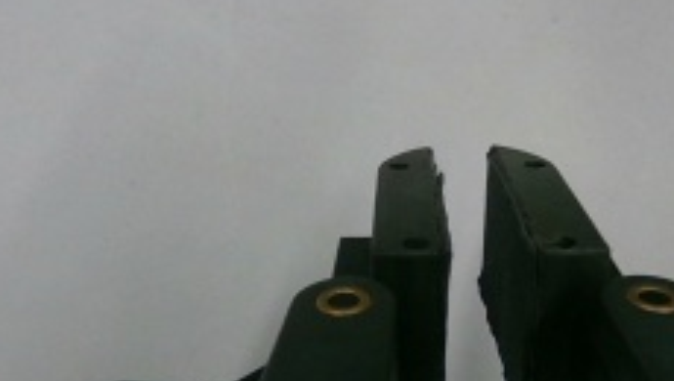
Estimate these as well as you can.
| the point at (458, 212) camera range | 14 centimeters |
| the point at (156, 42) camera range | 17 centimeters |
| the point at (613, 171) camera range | 15 centimeters |
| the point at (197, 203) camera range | 15 centimeters |
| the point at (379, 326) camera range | 7 centimeters |
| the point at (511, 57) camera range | 17 centimeters |
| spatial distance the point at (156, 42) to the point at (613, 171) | 12 centimeters |
